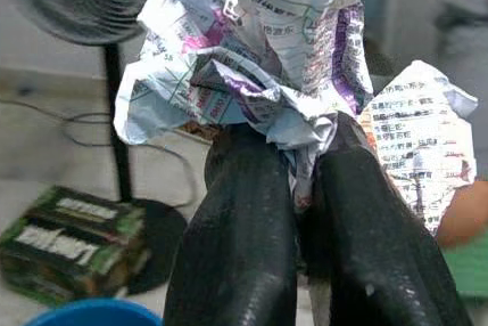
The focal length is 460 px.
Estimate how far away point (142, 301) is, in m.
0.97
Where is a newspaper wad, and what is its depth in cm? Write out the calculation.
Position in the image: (413, 124)
Endpoints: (380, 92), (470, 182)
Size in pixels = √((470 − 380)² + (182 − 92)²) = 127 px
Real size ≈ 2.9 cm
Distance = focal length × real size / size in pixels = 460 × 2.9 / 127 = 10.5 cm
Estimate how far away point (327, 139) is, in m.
0.07
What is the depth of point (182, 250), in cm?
6.3
